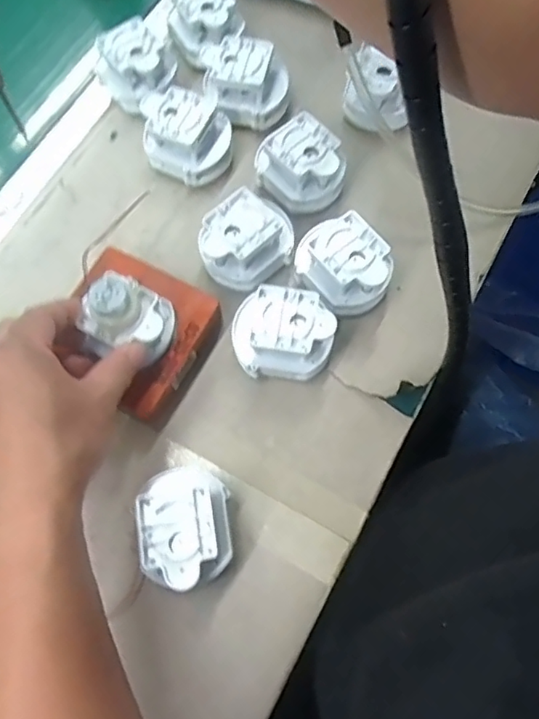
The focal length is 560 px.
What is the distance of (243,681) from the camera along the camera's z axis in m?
0.349

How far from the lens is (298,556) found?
1.221 feet

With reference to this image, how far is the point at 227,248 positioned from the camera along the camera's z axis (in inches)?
15.66

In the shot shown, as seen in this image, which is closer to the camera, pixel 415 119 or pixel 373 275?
pixel 415 119

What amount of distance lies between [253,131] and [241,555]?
13.34 inches

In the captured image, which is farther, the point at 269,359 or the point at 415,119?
the point at 269,359

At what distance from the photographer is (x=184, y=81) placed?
509 mm

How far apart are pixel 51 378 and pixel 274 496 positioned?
0.559 ft

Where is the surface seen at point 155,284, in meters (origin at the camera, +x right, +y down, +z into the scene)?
(-0.083, -0.055, 0.410)

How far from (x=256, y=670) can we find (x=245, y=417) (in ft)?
0.530

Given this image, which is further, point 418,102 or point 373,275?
point 373,275

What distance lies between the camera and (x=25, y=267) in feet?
1.473

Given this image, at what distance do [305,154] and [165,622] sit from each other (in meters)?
0.341

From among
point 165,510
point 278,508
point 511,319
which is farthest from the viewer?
point 511,319

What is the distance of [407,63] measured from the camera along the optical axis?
0.674 ft

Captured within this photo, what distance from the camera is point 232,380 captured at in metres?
0.414

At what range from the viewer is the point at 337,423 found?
1.328 ft

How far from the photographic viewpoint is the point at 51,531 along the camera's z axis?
269 mm

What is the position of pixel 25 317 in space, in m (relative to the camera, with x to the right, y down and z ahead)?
(-0.141, -0.025, 0.325)

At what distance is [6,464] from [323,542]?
0.665 feet

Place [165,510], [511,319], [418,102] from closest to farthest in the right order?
[418,102], [165,510], [511,319]

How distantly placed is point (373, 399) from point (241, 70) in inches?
11.02

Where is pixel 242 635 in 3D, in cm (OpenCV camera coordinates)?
(-1.7, 17.6, 35.9)
